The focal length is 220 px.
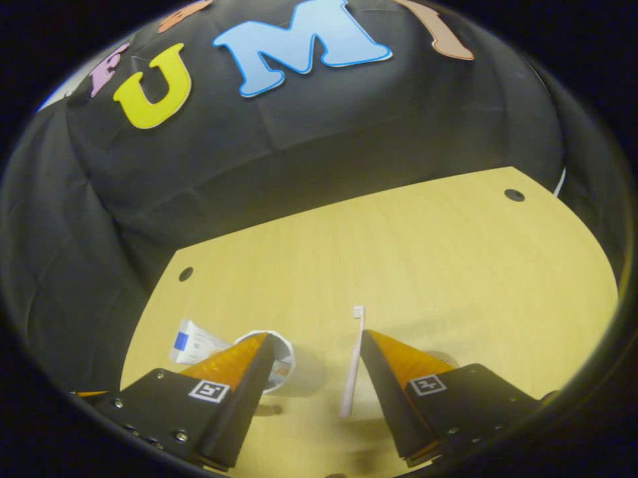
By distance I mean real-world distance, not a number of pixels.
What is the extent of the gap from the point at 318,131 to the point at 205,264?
1.555 ft

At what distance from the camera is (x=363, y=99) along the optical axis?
364mm

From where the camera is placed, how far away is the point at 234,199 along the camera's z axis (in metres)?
0.562

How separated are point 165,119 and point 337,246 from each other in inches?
24.23

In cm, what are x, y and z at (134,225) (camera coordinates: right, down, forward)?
(-78.1, -7.3, 66.2)

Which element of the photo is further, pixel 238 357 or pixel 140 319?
pixel 140 319

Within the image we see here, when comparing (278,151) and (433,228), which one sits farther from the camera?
(278,151)

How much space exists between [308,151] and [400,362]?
0.484 metres

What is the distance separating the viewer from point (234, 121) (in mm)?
415

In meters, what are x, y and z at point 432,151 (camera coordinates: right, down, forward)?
(0.277, -0.243, 0.433)

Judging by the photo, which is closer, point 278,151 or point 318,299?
point 318,299

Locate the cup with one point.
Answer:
(283, 364)

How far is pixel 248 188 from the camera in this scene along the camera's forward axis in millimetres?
535

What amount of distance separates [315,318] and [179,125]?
0.623 meters

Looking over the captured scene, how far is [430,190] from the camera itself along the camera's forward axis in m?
0.464

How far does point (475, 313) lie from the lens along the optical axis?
0.713 ft

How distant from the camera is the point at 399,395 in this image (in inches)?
2.53

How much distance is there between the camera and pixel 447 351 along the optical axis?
195mm

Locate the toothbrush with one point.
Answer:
[353,367]
